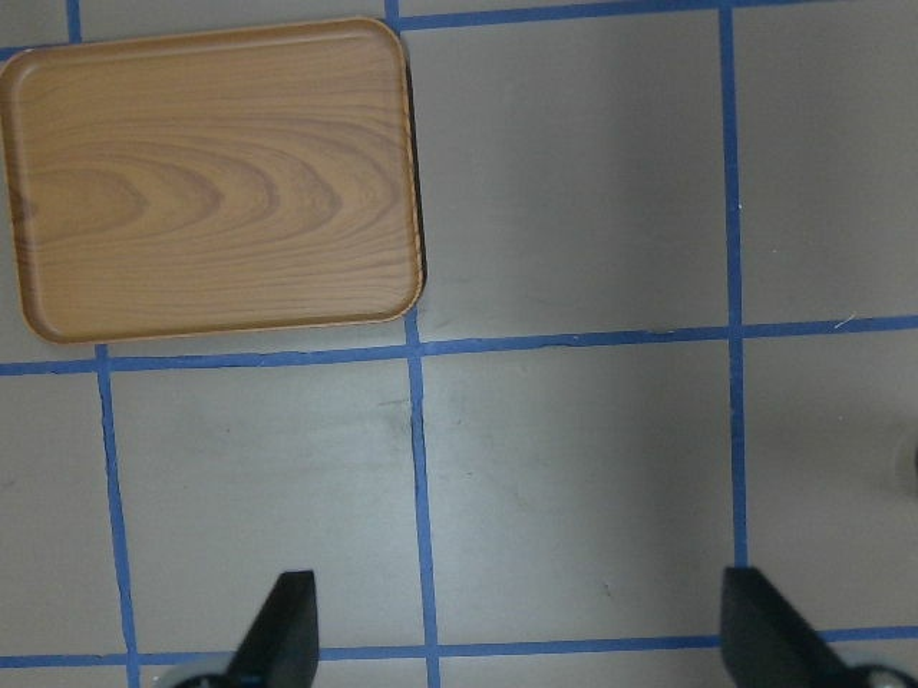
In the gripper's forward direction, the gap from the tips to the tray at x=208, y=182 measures 0.357 metres.
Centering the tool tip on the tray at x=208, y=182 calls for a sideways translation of 0.204 metres to the left.
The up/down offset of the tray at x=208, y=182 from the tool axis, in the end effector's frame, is 0.144 metres up.
